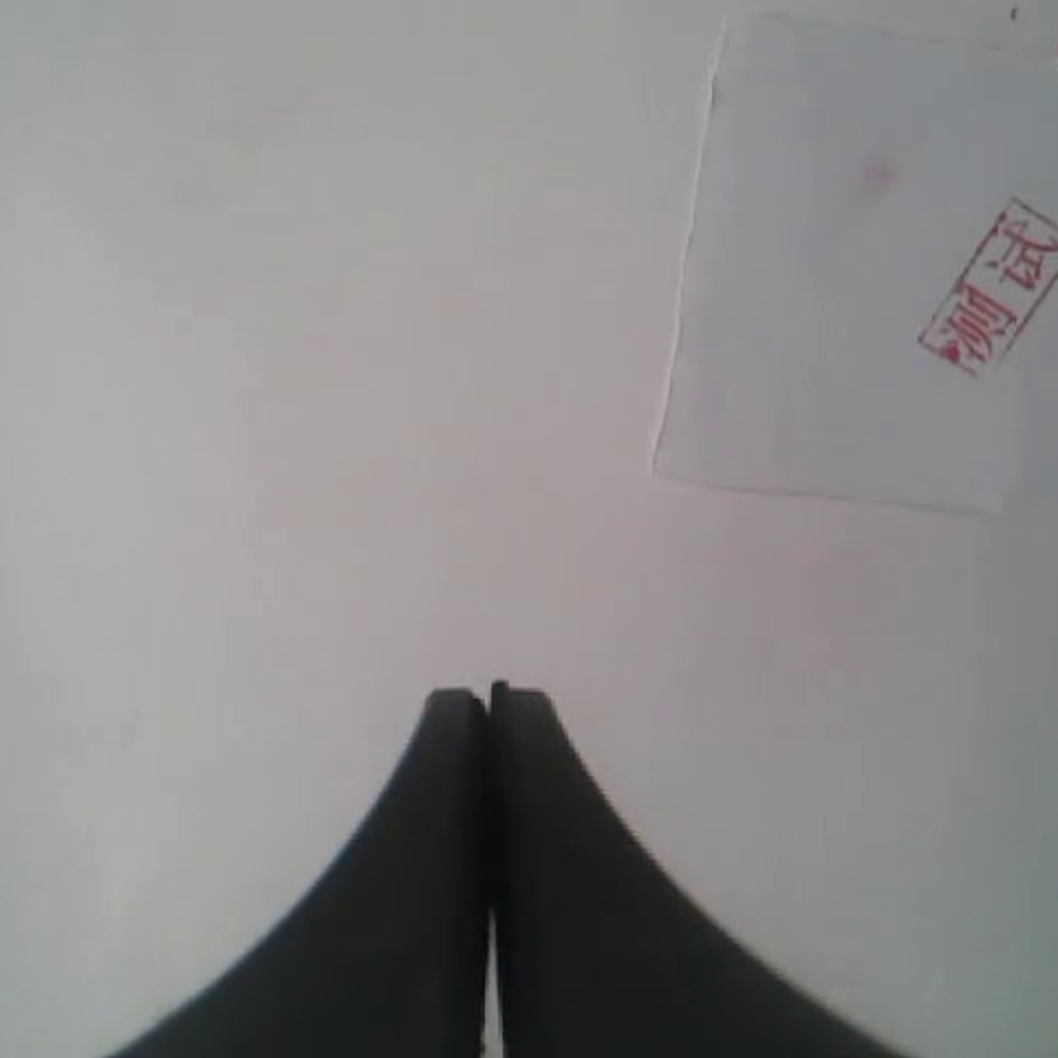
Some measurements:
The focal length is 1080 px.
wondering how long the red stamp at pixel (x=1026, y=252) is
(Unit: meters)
Somewhere around 0.040 meters.
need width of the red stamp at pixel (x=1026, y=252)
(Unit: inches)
Just about 0.8 inches.
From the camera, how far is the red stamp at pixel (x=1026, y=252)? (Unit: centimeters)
Estimated at 25.7 centimeters.
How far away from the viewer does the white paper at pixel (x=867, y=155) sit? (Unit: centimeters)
25.4 centimeters or so.
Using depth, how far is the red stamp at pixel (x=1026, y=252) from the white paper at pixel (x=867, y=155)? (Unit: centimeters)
About 4.4 centimeters.
